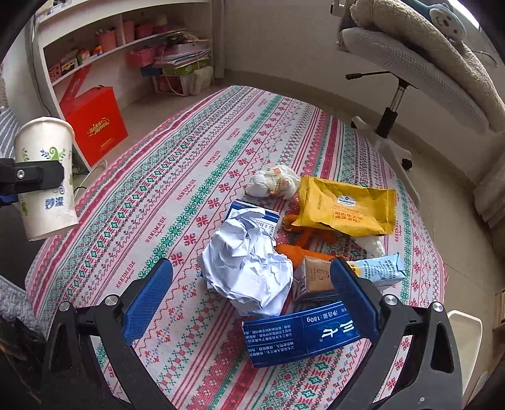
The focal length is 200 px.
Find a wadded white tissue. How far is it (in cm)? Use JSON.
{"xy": [272, 181], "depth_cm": 23.5}
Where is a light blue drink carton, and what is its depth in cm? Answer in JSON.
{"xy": [375, 271], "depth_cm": 14.9}
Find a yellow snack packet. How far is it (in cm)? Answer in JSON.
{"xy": [345, 206], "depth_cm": 22.1}
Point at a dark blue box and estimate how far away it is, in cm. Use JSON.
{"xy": [300, 334], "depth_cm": 12.1}
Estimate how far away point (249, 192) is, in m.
0.249
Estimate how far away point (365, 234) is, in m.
0.198
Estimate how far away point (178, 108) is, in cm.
93.6
